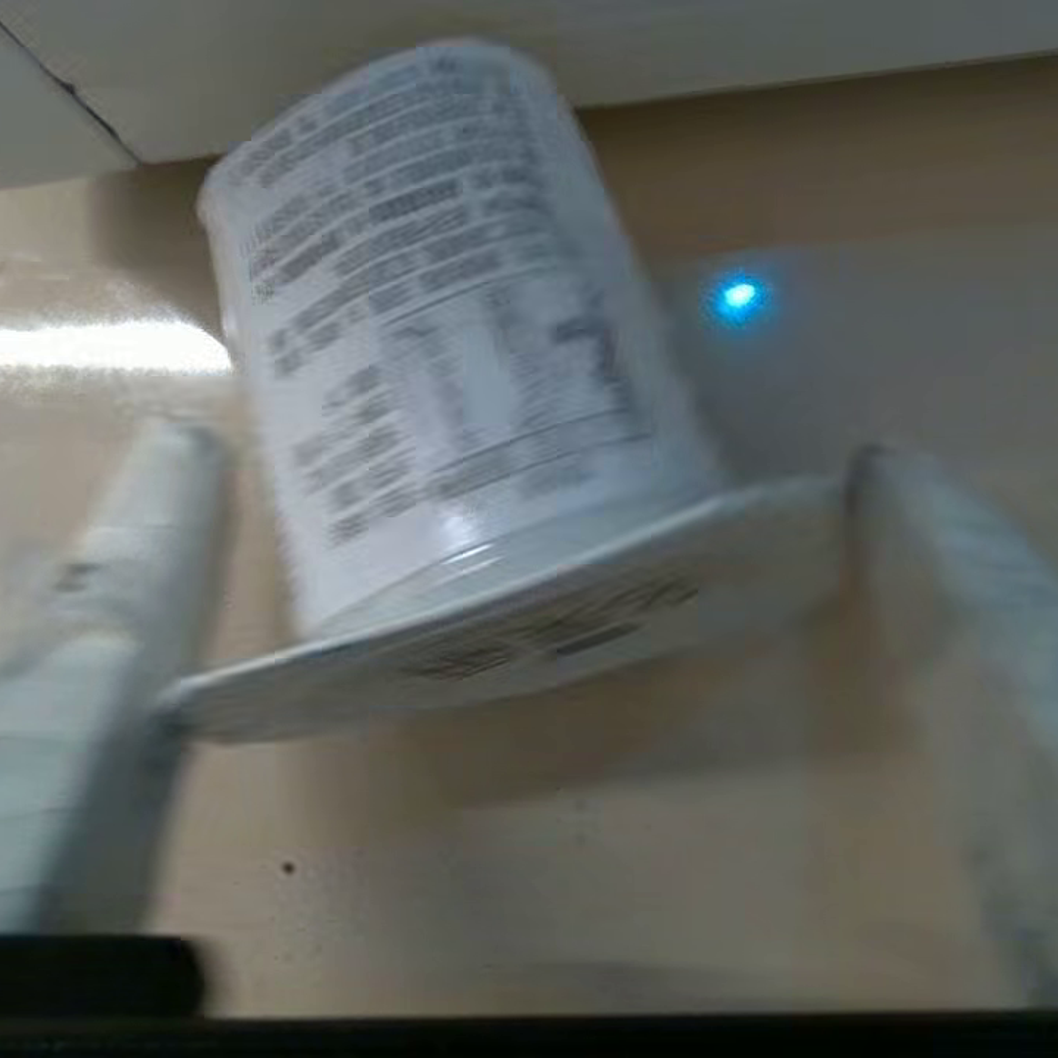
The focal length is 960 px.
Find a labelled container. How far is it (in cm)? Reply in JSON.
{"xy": [445, 328], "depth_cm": 9.3}
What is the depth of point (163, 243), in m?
0.14
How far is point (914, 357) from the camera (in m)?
0.13
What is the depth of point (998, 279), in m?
0.13
